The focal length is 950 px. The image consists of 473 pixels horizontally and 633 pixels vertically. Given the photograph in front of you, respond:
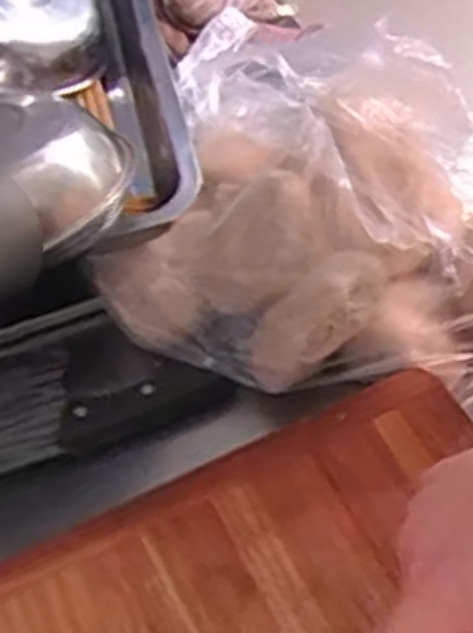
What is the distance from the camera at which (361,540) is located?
498mm

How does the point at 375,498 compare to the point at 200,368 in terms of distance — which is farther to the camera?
the point at 200,368

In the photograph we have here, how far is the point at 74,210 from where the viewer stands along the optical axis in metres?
0.55

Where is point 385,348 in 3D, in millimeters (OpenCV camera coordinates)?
(89, 19, 567)

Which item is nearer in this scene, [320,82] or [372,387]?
[372,387]

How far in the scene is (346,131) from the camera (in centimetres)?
59.4

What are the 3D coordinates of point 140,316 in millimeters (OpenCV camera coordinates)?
(-58, -1, 601)

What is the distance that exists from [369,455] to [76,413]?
0.575ft

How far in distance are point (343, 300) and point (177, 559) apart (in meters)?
0.16

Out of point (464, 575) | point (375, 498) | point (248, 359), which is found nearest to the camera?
point (464, 575)

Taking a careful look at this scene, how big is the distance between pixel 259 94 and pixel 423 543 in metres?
0.38

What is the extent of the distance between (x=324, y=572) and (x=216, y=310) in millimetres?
174

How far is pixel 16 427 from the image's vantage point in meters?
0.59

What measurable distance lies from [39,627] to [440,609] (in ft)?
0.70

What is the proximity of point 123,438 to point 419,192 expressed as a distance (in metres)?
0.24

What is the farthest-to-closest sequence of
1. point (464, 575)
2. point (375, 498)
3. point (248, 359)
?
point (248, 359) → point (375, 498) → point (464, 575)

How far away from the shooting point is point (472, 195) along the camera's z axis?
1.803 ft

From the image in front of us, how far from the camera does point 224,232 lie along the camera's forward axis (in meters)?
0.55

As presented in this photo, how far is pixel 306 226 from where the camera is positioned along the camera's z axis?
55.7cm

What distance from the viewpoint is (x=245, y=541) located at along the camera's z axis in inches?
19.87

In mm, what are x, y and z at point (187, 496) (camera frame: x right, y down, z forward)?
(-25, 95, 525)

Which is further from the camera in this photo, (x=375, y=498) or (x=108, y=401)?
(x=108, y=401)

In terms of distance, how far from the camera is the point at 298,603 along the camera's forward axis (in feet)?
1.58
